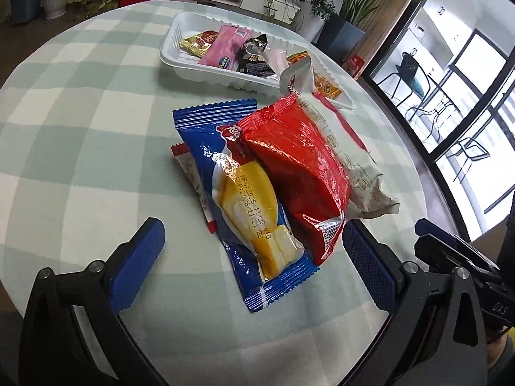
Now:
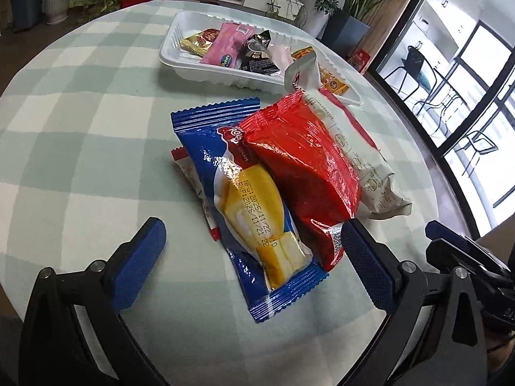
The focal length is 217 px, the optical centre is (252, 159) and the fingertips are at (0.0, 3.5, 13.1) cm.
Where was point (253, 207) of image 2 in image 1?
[249, 201]
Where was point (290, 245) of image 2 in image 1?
[283, 237]
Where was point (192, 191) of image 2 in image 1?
[190, 186]
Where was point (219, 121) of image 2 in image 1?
[218, 119]
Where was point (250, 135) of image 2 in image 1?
[247, 133]
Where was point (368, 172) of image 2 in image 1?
[357, 172]
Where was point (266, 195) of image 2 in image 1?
[261, 190]
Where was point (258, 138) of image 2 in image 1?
[255, 136]
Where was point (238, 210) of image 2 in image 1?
[235, 203]
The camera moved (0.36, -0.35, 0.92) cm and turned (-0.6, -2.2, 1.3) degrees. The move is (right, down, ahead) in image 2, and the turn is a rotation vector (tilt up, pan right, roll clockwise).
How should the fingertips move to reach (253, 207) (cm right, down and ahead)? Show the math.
In image 1: (249, 201)
Lens distortion: small
Corrected for the turn = (249, 201) rotated by (0.6, 2.2, -1.3) degrees = (258, 199)
Parallax in y = 199 - 207 = -8 px, too small to triangulate
Depth by eye ~ 12.9 cm
Right of the camera = (x - centre x) * depth / focal length = (253 - 252) * 12.9 / 217 = 0.1 cm
Down from the camera = (y - centre y) * depth / focal length = (207 - 159) * 12.9 / 217 = 2.9 cm
From the fingertips = (right, down, depth) - fingertips = (0.1, 2.9, 12.9) - (0.0, 3.5, 13.1) = (0.1, -0.6, -0.2) cm
Would closing now pinch that exact spot? yes
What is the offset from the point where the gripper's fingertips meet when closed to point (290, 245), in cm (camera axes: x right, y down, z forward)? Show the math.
In image 1: (283, 237)
Lens distortion: small
Corrected for the turn = (283, 237) rotated by (0.6, 2.2, -1.3) degrees = (293, 234)
Parallax in y = 234 - 245 = -11 px
Pixels from centre = 234 - 159 = 75 px
Depth = (focal length * move down - pixels from centre * move ahead) / parallax = (217 * (-0.35) - 75 * 0.92) / (-11) = (-75.95 - 69) / (-11) = -144.95 / (-11) = 13.2 cm
Right of the camera ~ 2.5 cm
Down from the camera ~ 5.5 cm
From the fingertips = (right, down, depth) - fingertips = (2.5, 5.5, 13.2) - (0.0, 3.5, 13.1) = (2.5, 2.0, 0.1) cm
Would closing now pinch that exact spot? no
